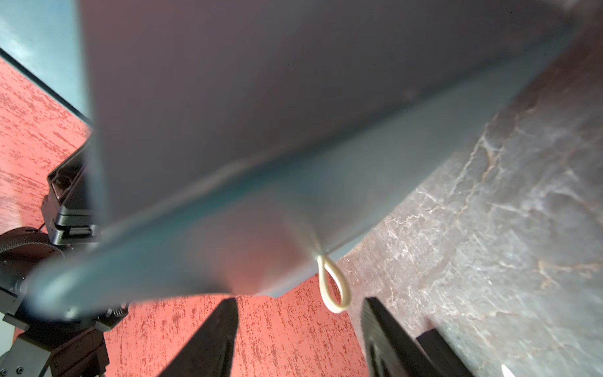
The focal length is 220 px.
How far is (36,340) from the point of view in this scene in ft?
0.682

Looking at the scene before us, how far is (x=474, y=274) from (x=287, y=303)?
0.612m

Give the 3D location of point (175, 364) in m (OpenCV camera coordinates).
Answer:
(-0.035, 0.046, 0.061)

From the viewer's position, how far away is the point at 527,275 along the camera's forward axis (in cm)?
10.9

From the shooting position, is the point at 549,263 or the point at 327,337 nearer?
the point at 549,263

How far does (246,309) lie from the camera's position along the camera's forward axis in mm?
660

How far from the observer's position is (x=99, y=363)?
0.839 feet

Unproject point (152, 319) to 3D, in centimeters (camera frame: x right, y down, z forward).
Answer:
(-44.4, 36.2, 64.7)

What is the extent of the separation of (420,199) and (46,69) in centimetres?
26.7

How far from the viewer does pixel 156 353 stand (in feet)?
2.011

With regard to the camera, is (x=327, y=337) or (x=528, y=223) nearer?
(x=528, y=223)

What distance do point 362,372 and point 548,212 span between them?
0.684 metres

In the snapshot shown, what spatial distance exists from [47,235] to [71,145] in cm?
32.0

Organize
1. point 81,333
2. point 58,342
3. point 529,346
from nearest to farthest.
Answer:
point 529,346
point 58,342
point 81,333

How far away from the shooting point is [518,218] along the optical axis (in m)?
0.105

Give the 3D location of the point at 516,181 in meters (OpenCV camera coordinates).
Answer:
(0.095, -0.003, 0.101)

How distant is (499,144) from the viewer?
102 mm

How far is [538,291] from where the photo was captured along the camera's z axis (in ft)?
0.351

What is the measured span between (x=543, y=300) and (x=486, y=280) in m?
0.028

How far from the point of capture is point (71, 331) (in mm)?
235

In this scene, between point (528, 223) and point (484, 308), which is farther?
point (484, 308)

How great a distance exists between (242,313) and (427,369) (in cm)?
70.0

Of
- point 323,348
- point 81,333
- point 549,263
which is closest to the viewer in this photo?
point 549,263
